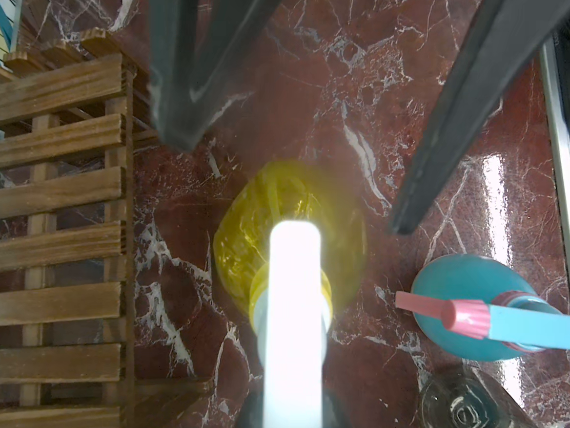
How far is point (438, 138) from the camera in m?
0.065

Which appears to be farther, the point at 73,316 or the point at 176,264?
the point at 176,264

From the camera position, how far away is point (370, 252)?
0.350 metres

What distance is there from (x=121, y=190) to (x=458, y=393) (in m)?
0.323

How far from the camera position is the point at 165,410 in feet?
1.000

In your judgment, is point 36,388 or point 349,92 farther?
point 349,92

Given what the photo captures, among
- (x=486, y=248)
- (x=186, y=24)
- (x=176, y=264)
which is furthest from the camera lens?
(x=176, y=264)

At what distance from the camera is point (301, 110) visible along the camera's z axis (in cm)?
39.5

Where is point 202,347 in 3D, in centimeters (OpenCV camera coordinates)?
(-9.4, 14.3, 37.7)

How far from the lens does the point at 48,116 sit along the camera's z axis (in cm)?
28.9

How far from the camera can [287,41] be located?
41.4 centimetres

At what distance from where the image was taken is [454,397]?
28.6 centimetres

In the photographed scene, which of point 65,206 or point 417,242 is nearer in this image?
point 65,206

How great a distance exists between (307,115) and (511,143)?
218mm

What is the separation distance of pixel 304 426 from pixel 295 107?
14.32 inches

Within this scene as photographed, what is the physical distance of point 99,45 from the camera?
0.871 feet

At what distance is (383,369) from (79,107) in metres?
0.365

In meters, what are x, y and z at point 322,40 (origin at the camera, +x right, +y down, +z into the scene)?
(0.046, -0.199, 0.403)

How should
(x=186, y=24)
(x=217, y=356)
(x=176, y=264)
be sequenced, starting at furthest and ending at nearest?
(x=176, y=264)
(x=217, y=356)
(x=186, y=24)

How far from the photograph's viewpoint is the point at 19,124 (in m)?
0.312

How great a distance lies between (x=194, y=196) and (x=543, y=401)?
41.0cm

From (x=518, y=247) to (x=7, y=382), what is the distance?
45.3 centimetres

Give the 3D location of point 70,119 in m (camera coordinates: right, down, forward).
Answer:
(-0.191, -0.078, 0.296)
